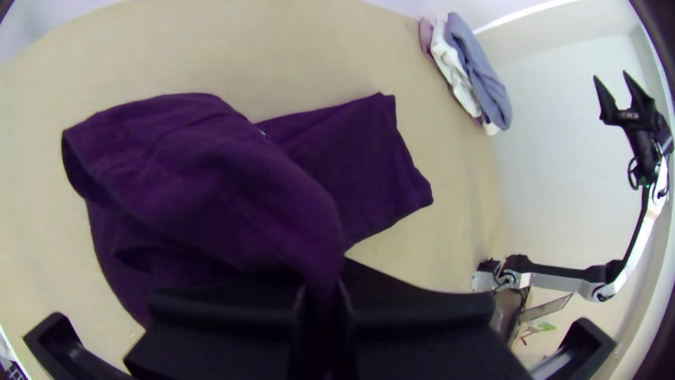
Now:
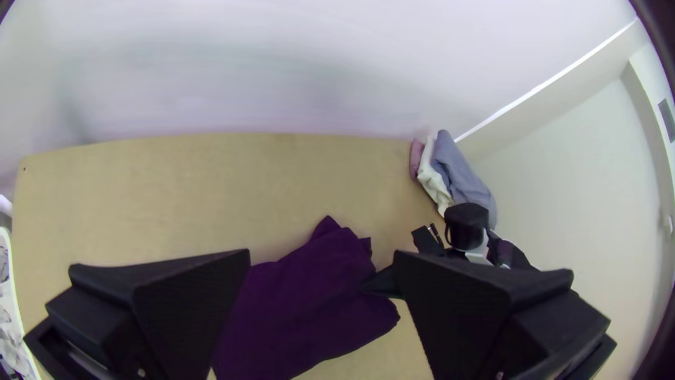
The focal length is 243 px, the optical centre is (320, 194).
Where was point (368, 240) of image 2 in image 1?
[393, 99]
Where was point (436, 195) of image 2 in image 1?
[450, 73]
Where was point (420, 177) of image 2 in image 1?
[433, 50]
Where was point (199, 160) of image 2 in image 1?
[174, 12]
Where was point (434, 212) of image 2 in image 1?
[449, 94]
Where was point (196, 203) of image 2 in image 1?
[168, 53]
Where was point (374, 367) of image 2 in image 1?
[400, 266]
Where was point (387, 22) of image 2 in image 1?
out of view
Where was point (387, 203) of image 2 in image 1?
[401, 70]
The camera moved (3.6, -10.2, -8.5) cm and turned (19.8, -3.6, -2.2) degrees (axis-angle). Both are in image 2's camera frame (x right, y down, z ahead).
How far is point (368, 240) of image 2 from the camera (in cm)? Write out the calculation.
Match in image 1: (393, 99)
Lens distortion: too large to triangulate
Depth by eye: about 43.4 cm
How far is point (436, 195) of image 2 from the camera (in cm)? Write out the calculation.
Match in image 1: (450, 73)
Lens distortion: too large to triangulate
Depth by eye: about 58.5 cm
